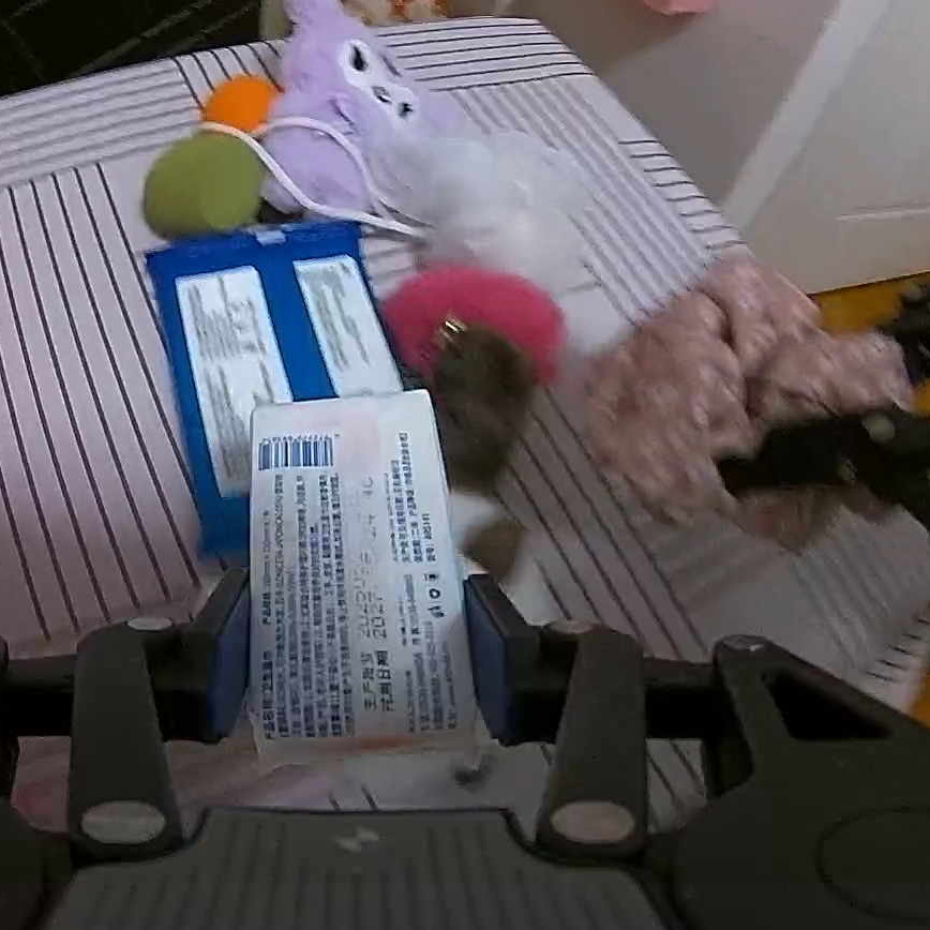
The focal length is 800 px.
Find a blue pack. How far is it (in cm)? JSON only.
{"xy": [269, 315], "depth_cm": 27.3}
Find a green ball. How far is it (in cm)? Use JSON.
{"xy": [204, 185], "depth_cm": 27.7}
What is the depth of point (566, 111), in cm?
38.5
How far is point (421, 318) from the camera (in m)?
0.26
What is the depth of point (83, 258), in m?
0.29
